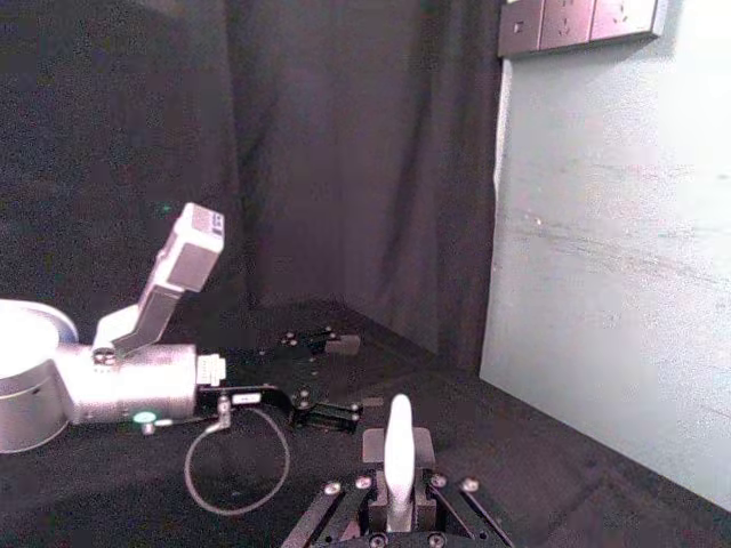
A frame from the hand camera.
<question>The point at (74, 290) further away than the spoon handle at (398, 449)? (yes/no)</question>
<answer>yes</answer>
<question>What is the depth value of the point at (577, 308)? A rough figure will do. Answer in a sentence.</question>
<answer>From where the picture was taken, the point at (577, 308) is about 81 centimeters away.</answer>
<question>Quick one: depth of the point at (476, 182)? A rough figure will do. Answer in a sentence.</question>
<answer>From the lens, the point at (476, 182) is about 88 centimeters away.</answer>
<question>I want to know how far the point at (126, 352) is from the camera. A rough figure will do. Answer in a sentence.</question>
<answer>The photo places the point at (126, 352) at a depth of 32 centimeters.</answer>
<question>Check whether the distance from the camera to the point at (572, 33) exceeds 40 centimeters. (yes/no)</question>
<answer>yes</answer>
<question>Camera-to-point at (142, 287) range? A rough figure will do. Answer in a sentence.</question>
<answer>Measured from the camera, the point at (142, 287) is 75 centimeters away.</answer>
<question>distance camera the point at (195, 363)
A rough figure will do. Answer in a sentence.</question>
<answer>Relative to the camera, the point at (195, 363) sits at a depth of 36 centimeters.</answer>
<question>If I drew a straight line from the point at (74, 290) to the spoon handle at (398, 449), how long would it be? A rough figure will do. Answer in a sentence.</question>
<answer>The estimated distance from the spoon handle at (398, 449) to the point at (74, 290) is 74 centimeters.</answer>
